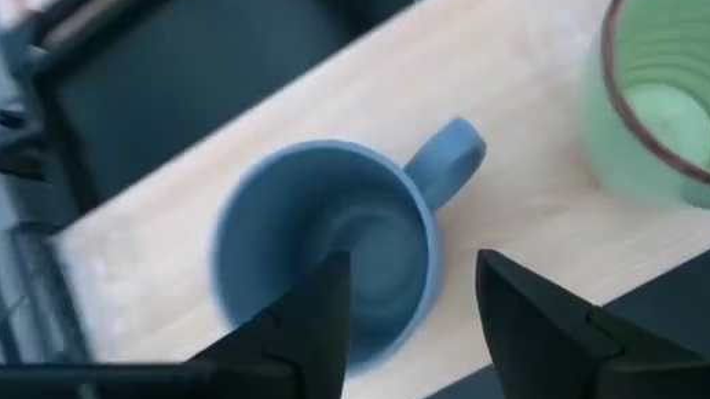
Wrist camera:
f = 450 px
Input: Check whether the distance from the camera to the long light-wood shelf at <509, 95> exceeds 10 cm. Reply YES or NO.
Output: YES.
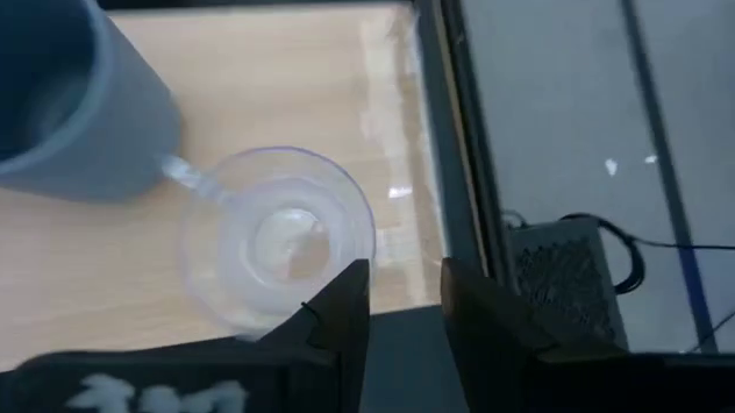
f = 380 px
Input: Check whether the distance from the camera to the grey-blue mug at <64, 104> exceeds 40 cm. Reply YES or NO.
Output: NO.
